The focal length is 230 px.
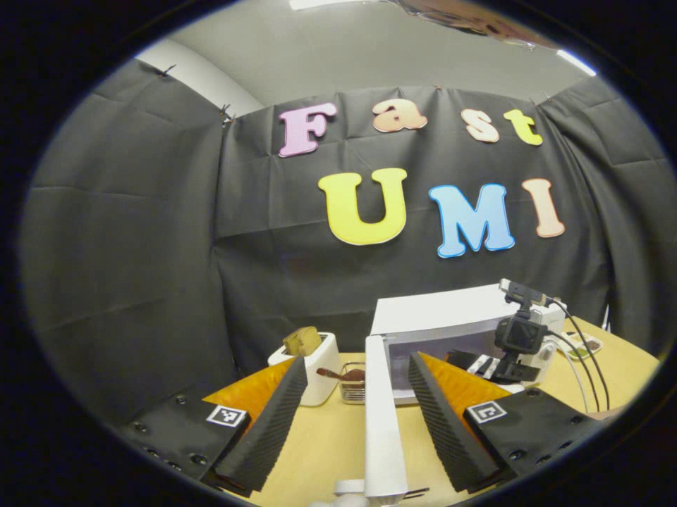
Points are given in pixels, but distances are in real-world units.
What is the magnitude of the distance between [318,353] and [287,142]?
1.009m

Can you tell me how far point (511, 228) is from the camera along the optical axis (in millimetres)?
746

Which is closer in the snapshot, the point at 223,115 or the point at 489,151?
the point at 489,151

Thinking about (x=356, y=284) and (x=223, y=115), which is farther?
(x=223, y=115)

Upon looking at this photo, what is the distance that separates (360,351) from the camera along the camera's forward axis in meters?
0.794

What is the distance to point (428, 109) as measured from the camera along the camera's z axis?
2.824 ft

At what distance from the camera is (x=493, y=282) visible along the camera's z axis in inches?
29.54

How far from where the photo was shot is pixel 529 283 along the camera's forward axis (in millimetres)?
704

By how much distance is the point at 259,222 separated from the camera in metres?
0.867

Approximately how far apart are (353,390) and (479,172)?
1042mm

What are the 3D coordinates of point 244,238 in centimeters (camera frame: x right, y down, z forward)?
(-37.9, -7.0, 85.0)

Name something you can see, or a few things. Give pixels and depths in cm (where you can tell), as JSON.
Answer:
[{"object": "small clear container", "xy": [351, 385]}, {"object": "microwave", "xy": [446, 330], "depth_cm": 37.1}, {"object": "wooden table", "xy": [332, 443]}, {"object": "white toaster", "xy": [323, 353], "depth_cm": 52.6}]

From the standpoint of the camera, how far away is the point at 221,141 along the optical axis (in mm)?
940

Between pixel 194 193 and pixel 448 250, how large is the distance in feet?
3.443

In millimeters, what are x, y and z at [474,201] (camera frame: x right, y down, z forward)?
(562, -252, 790)

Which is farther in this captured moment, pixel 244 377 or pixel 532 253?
pixel 244 377

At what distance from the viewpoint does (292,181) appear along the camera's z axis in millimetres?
905

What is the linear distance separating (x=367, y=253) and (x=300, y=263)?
0.256 metres
